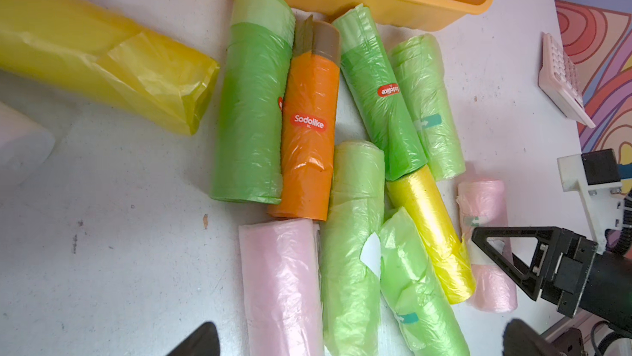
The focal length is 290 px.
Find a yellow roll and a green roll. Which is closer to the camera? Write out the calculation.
Yellow roll: at (415, 192), depth ≈ 26.6 cm
Green roll: at (258, 61), depth ≈ 20.2 cm
Comparison: 20.2 < 26.6
Closer: green roll
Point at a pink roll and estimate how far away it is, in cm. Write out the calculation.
Pixel: (278, 245)
Endpoints: (248, 332), (322, 326)
Apparent span = √((322 - 248)² + (332 - 326)²) = 74 px
Real span ≈ 4.8 cm
Distance = focal length × real span / apparent span = 290 × 4.8 / 74 = 18.8 cm
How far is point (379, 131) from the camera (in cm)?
26.4
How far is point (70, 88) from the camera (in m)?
0.15
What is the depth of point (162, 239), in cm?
19.0
